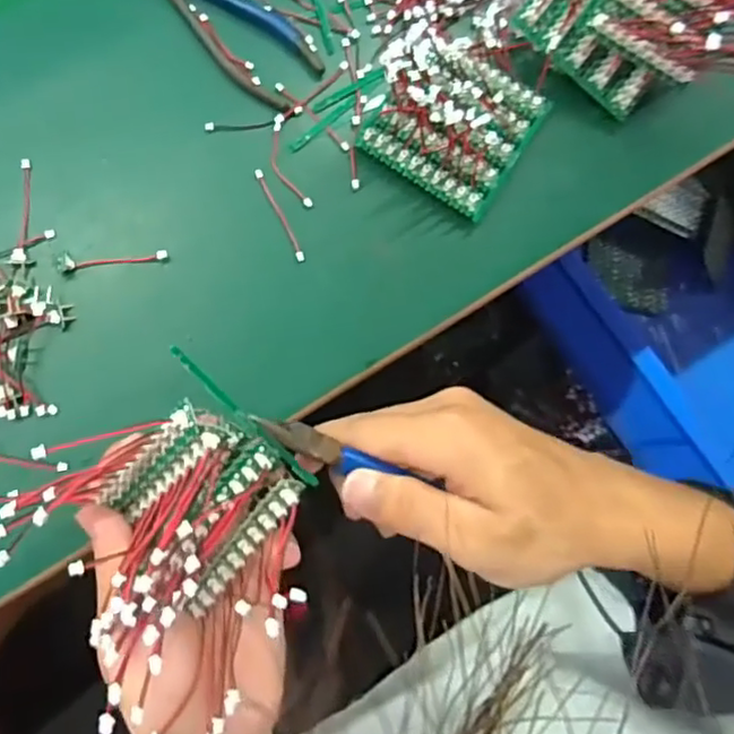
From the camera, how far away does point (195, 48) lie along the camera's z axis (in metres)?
0.37

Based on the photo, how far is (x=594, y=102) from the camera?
0.40 metres

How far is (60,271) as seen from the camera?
34.7 cm

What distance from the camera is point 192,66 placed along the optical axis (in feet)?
1.21

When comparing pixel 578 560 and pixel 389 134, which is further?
pixel 389 134

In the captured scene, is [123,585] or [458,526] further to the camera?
[458,526]

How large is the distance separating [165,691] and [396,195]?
0.26 meters

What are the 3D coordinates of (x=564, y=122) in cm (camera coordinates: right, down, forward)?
(11.3, -14.4, 39.7)

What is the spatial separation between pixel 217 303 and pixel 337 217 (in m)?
0.08

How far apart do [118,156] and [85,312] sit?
0.09 meters

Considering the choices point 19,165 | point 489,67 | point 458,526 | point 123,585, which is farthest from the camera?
point 489,67

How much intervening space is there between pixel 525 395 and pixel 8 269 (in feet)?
1.86

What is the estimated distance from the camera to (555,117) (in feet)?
1.30

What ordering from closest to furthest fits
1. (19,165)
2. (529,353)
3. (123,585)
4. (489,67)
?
1. (123,585)
2. (19,165)
3. (489,67)
4. (529,353)

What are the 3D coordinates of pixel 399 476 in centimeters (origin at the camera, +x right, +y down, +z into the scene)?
(1.1, 4.2, 29.7)

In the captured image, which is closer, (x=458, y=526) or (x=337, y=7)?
(x=458, y=526)

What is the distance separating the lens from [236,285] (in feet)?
1.19

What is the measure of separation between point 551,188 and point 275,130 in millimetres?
160

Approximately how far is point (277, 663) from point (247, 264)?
19.1 centimetres

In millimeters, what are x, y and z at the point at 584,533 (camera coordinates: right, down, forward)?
(82, 61, 301)

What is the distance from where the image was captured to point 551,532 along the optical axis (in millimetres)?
295

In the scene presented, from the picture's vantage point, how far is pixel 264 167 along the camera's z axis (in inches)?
14.45

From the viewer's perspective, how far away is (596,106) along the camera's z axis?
1.311 feet
